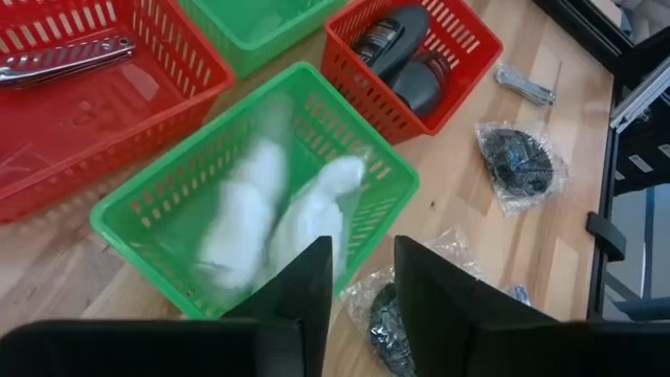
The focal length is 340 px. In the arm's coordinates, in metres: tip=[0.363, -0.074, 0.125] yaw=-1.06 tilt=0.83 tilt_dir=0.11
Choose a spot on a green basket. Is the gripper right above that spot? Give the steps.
Green basket: pixel (152, 218)
Where the gripper would land: (274, 293)
Gap right in the picture ≈ -0.078 m
Gap up in the picture ≈ 0.035 m
Picture right, in the arm's axes = (cos(yaw), sin(yaw)) = (cos(-1.06), sin(-1.06)) = (0.489, -0.872)
Picture up, in the arm's axes = (-sin(yaw), cos(yaw)) = (0.872, 0.489)
Move = gap right × picture right + gap up × picture up = -0.078 × (0.489, -0.872) + 0.035 × (0.872, 0.489) = (-0.008, 0.085) m
Goal = tip + move = (0.363, -0.074) + (-0.008, 0.085) = (0.355, 0.011) m
Length of the move = √((-0.008)² + 0.085²) = 0.085 m
Lined up (within 0.02 m)? 0.085 ≥ 0.02, so no
